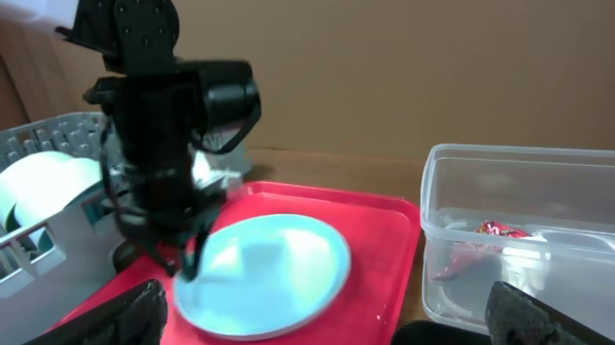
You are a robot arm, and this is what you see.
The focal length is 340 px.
To be in line with the plate at (269,282), the fingertips should slide 6.2cm left.
In this image, the depth of the plate at (269,282) is roughly 35.3cm.
